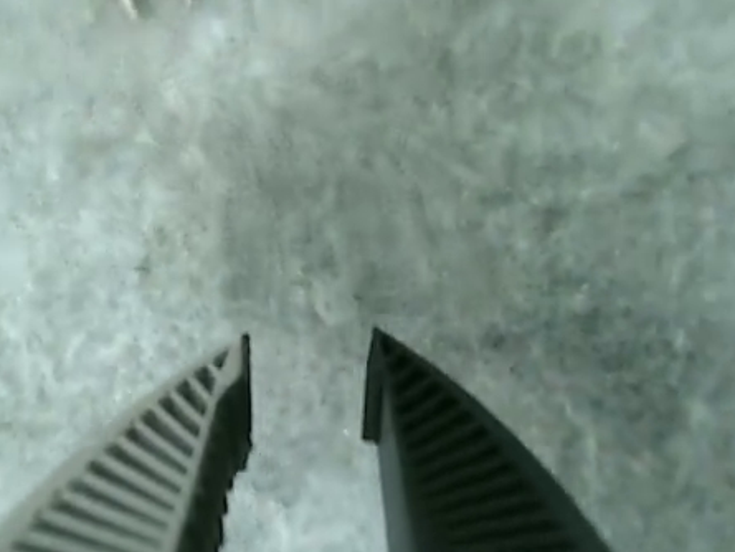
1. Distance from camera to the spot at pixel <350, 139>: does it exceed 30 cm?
no
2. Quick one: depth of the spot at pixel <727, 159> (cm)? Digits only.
11.7
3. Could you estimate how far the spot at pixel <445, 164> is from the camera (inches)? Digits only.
4.9
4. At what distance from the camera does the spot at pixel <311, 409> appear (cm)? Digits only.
12.7
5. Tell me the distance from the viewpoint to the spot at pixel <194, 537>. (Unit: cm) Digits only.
8.7
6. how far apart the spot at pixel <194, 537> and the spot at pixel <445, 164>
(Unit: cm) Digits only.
6.9
